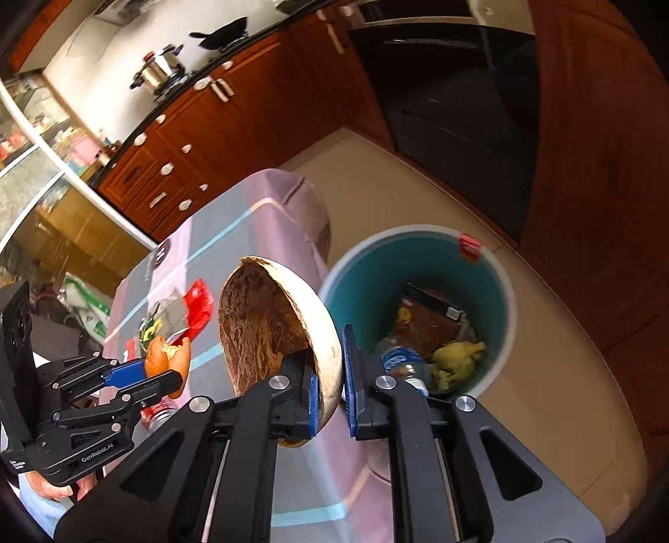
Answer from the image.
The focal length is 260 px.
[request] Say which is more distant from the camera: the bottle @ column 404, row 361 or point column 173, row 267.
[reply] point column 173, row 267
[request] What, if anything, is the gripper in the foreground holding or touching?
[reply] The gripper in the foreground is holding a hollow, bowl-shaped shell with a pale rim and a brown interior.
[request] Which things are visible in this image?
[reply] Visible are two black grippers, a hollow shell, an orange-brown item, a teal-lined bin containing refuse, a table with a checked cloth, wooden cabinets, a metal pot, a black pan and part of a person's hand.
[request] Find the difference in distance from the camera, point column 211, row 73 versus point column 500, row 134. A rough figure will do.
[reply] 0.44 m
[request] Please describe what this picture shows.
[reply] The picture shows a kitchen with wooden cabinets, in which a gripper holds a hollow shell near an open bin of refuse while a second gripper holds an orange-brown item over a table covered with a checked cloth.
